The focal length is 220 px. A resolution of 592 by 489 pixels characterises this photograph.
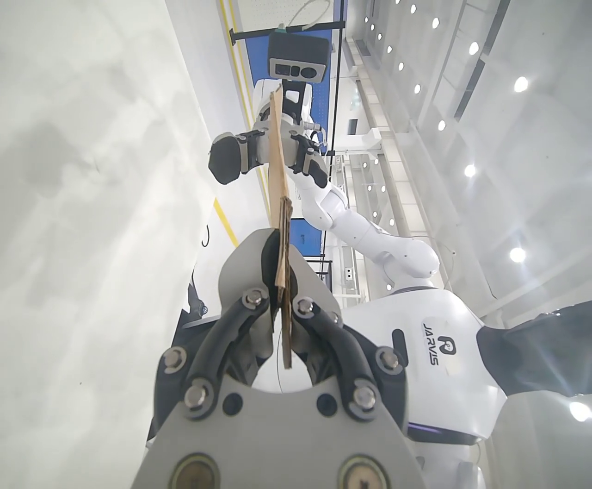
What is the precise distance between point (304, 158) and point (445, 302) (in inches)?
16.57

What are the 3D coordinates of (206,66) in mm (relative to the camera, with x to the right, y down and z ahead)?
(-655, -1571, 1832)

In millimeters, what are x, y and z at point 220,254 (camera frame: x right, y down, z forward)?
(-600, 58, 2127)

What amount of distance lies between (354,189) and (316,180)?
626.8cm

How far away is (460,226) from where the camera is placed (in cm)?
401.5

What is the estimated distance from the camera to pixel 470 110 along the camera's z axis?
3579mm

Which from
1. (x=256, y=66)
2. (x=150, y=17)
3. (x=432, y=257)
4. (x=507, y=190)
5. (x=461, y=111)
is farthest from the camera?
(x=461, y=111)

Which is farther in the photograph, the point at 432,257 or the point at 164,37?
the point at 432,257

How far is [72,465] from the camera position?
0.701ft

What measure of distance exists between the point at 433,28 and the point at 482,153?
2.721 m

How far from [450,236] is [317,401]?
5.375 m

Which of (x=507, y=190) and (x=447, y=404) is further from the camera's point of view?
(x=507, y=190)

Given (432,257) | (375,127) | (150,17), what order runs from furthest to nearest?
(375,127) → (432,257) → (150,17)

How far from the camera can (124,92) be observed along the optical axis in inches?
11.75

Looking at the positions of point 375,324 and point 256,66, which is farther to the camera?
point 256,66

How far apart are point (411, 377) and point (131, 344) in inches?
18.42

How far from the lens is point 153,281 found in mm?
379

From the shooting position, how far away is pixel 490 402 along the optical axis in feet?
1.190

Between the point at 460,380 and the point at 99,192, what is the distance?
2.043ft

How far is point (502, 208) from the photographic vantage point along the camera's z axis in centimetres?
324.2

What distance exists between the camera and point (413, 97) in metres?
4.810

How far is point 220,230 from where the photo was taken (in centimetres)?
215.0

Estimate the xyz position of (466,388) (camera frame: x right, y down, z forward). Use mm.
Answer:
(316, 240, 355)
